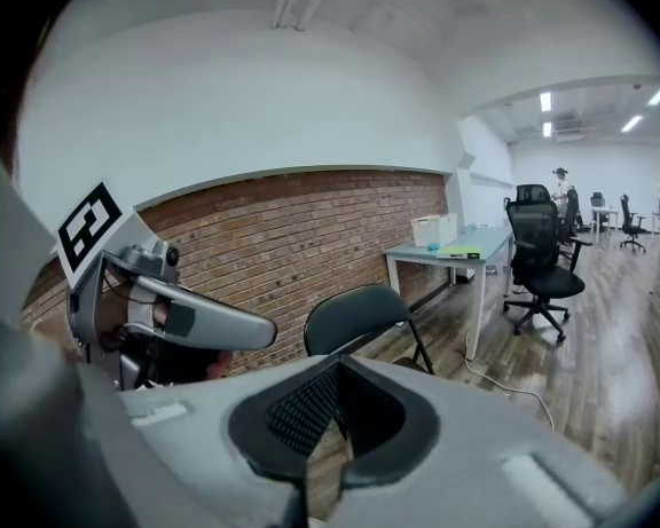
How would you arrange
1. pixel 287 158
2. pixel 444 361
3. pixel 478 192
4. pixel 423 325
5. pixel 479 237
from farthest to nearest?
1. pixel 478 192
2. pixel 423 325
3. pixel 479 237
4. pixel 444 361
5. pixel 287 158

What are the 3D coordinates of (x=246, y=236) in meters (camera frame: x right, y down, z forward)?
(-0.483, -0.160, 0.955)

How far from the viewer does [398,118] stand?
3.975 ft

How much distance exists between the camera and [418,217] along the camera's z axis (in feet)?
5.228

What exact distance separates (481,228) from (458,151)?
943 millimetres

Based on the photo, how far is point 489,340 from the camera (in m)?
0.948

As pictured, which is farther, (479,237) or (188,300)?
(479,237)

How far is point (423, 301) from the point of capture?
1.733m

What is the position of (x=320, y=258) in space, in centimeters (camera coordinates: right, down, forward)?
(-6.6, -3.9, 116.7)

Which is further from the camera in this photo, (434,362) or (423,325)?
(423,325)

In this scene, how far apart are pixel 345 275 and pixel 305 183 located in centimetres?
69.8

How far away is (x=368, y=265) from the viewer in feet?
4.431

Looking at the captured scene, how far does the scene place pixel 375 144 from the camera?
1124 mm

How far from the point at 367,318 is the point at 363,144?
1161 mm

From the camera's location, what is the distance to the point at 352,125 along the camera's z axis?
1028mm

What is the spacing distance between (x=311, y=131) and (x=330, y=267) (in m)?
0.897

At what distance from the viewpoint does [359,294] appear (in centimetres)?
65.1
